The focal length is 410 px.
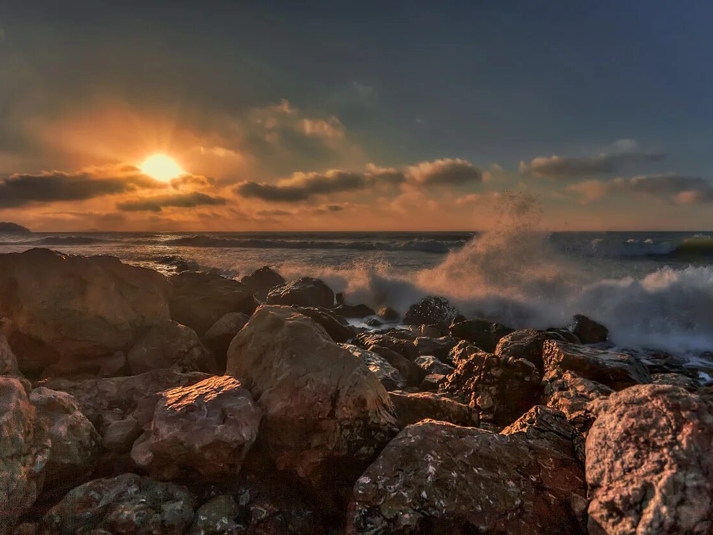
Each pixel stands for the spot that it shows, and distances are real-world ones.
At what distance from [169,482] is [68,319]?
3846 mm

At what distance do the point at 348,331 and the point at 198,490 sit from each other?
6.29 meters

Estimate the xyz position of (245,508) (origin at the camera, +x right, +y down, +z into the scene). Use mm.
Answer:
(-816, 1774, 3027)

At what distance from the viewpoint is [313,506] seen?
3.18 metres

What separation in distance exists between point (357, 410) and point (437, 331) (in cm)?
801

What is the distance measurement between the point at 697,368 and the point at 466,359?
271 inches

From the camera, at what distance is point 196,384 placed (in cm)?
388

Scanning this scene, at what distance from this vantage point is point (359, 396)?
11.3 feet

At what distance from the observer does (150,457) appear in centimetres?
321

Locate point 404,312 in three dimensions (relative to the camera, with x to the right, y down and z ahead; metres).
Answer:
(1.74, 1.61, 14.57)

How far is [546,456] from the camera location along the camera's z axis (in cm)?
306

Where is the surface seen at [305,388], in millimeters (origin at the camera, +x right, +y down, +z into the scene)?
(-431, 1032, 3502)

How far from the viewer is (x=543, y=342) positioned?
22.7 feet

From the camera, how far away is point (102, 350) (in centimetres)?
581

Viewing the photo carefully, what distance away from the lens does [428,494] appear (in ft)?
8.94

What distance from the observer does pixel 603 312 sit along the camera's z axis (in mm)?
12508

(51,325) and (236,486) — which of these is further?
(51,325)

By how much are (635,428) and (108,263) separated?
292 inches

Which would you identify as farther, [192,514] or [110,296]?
[110,296]

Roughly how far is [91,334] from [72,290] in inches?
29.8

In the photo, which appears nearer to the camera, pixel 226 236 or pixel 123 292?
pixel 123 292

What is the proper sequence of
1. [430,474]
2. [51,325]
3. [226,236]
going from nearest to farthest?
[430,474], [51,325], [226,236]

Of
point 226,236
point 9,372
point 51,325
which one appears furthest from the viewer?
point 226,236
